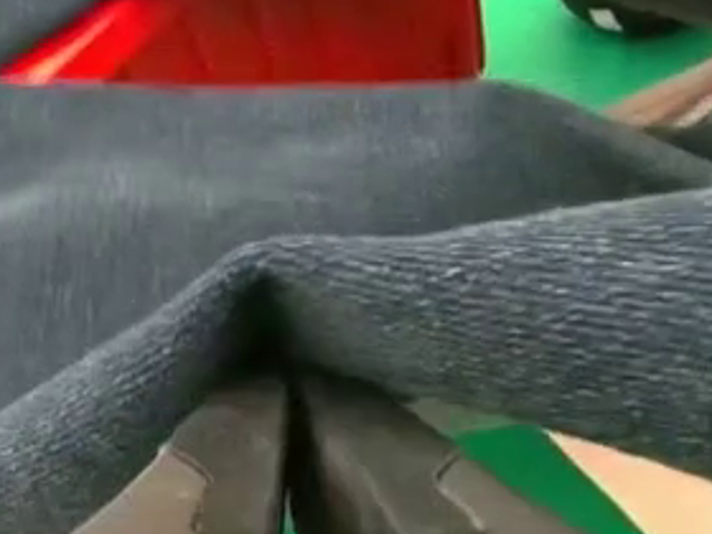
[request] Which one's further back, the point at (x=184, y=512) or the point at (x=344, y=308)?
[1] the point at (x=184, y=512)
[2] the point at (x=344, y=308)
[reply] [2] the point at (x=344, y=308)
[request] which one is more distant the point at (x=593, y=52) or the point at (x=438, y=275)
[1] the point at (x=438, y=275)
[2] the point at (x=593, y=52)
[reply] [2] the point at (x=593, y=52)
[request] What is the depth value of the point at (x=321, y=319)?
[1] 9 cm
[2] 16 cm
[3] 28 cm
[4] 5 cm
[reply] [1] 9 cm
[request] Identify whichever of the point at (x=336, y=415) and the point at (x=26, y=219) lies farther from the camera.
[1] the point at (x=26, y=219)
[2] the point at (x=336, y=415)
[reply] [1] the point at (x=26, y=219)
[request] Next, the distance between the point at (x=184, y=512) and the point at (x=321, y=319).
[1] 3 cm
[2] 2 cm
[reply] [1] 3 cm
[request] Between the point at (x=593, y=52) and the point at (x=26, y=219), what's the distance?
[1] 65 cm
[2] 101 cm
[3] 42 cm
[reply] [3] 42 cm
